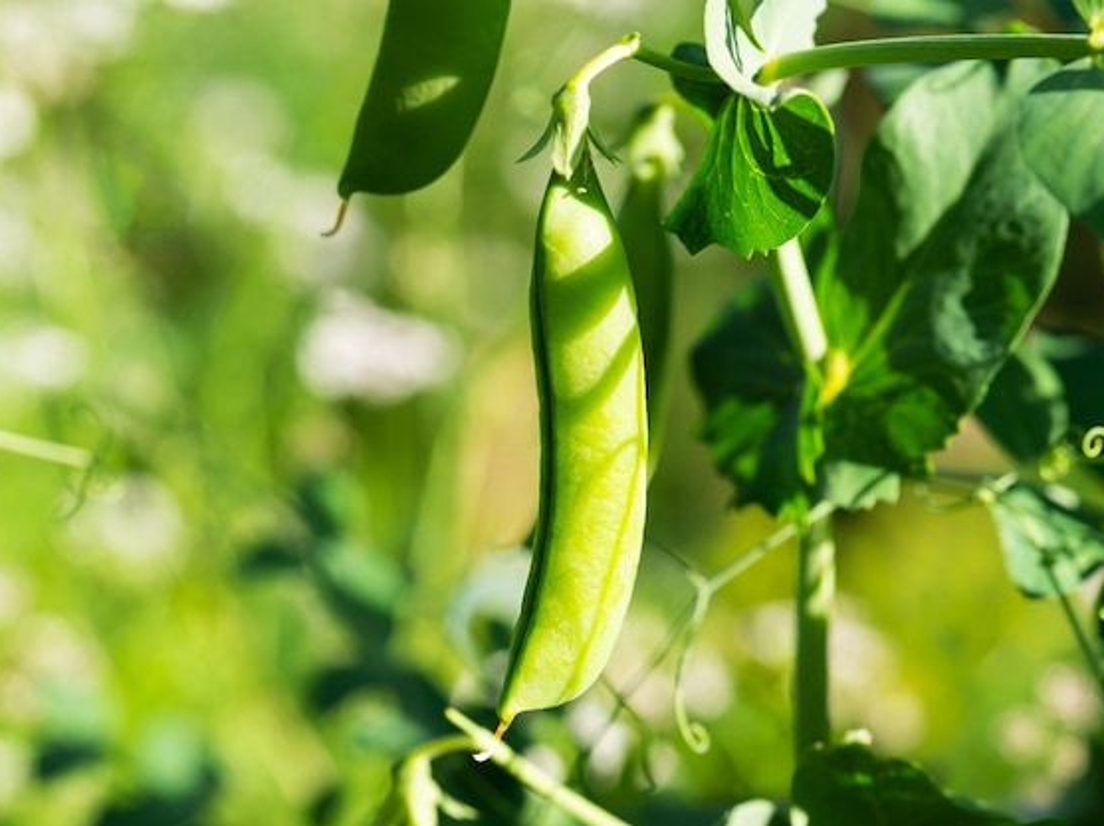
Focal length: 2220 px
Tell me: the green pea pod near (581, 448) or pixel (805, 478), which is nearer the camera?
green pea pod near (581, 448)
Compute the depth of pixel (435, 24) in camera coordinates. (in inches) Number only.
11
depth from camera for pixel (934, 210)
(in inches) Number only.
12
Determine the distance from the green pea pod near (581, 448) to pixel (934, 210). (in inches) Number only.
3
